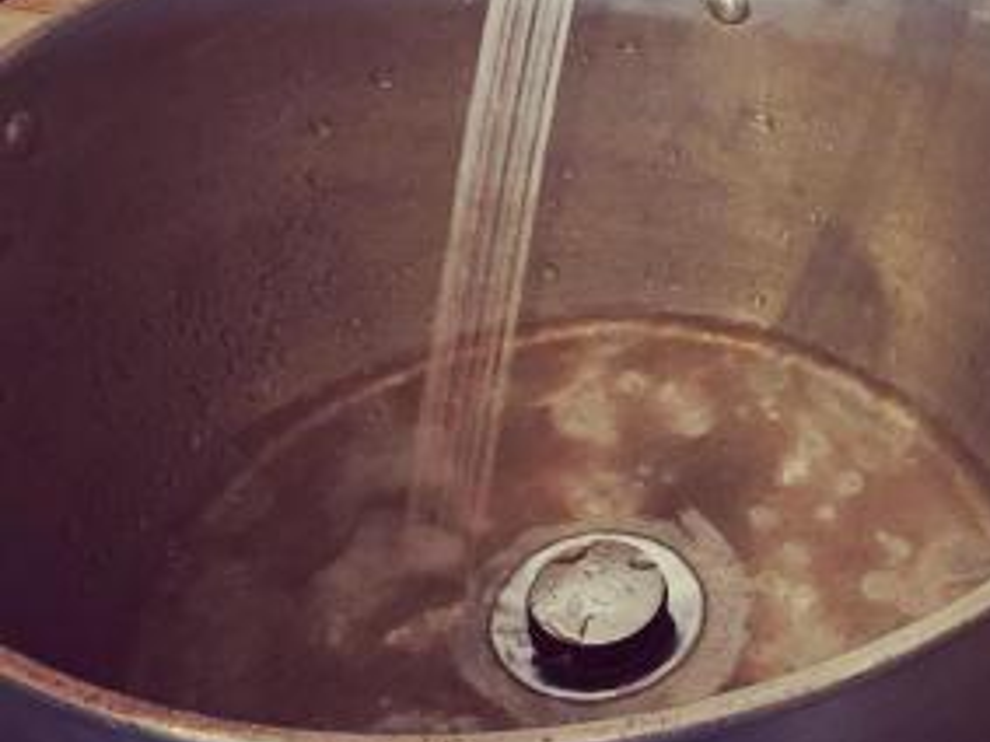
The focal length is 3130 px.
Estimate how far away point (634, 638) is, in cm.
86.6
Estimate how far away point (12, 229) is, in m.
0.85
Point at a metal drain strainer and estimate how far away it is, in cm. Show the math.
Pixel: (610, 617)
Edge pixels: (463, 642), (746, 593)
Apparent size = √((746 − 463)² + (642 − 593)²) = 287 px
Real size ≈ 8.1 cm
Depth = focal length × real size ÷ apparent size = 3130 × 8.1 ÷ 287 = 88.3 cm
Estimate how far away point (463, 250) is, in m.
0.99
